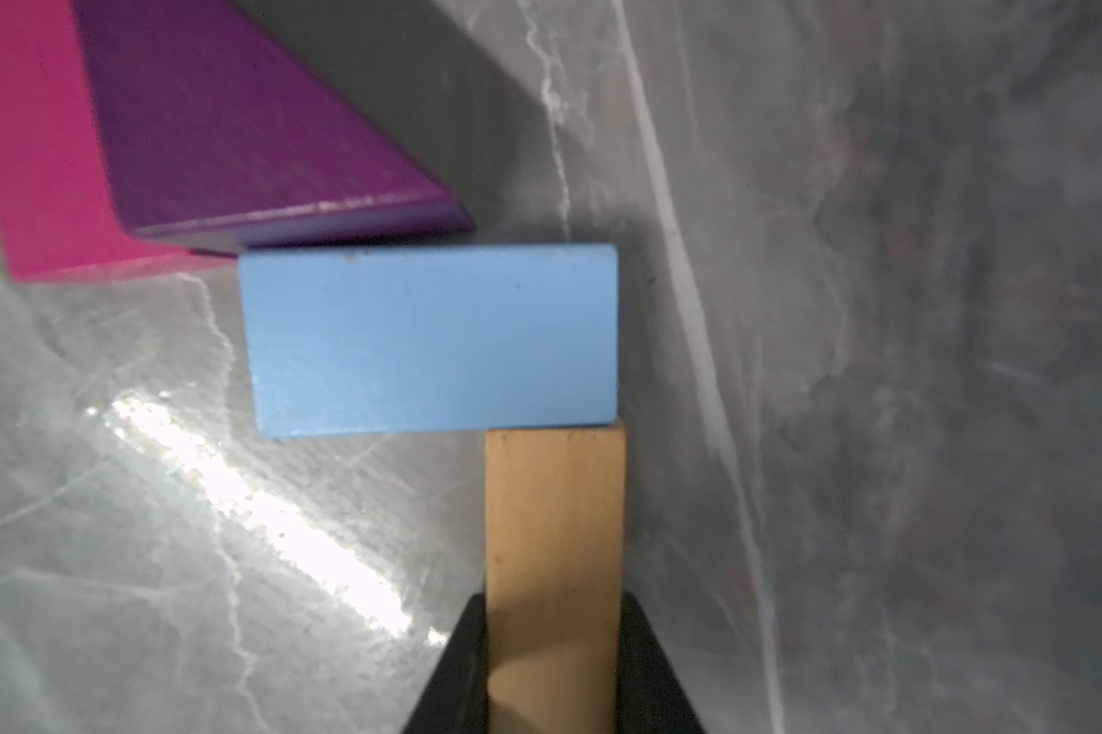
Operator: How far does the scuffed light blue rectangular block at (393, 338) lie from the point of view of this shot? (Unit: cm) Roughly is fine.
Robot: 7
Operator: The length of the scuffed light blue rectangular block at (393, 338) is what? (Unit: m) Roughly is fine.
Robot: 0.06
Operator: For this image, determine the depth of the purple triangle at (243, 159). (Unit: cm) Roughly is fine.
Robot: 6
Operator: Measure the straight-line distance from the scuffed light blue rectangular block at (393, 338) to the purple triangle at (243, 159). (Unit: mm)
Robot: 30
